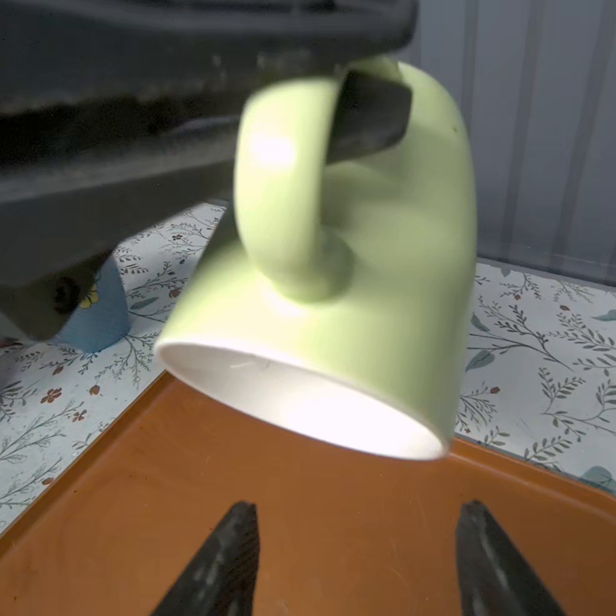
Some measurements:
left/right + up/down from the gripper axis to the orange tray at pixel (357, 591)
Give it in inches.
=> 0.1 inches to the left and 6.5 inches down
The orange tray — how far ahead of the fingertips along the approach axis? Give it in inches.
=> 3.1 inches
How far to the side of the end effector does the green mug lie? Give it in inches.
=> 0.3 inches to the left
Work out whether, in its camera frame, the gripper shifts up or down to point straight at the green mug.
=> up
